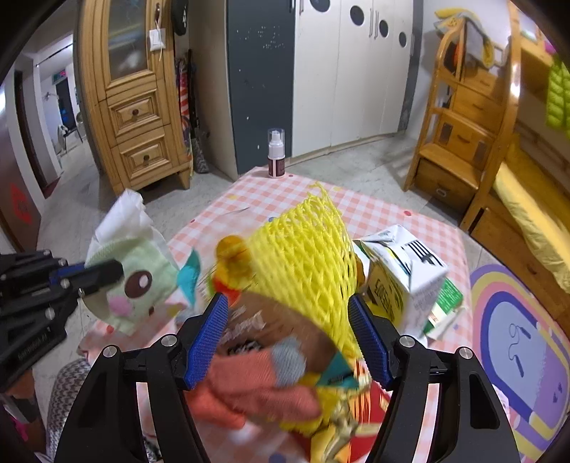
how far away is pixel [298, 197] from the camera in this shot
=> 37.2 centimetres
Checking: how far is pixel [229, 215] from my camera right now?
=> 33.4 centimetres
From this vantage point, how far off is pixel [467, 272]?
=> 27.2 centimetres
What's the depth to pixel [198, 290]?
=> 15.5 centimetres
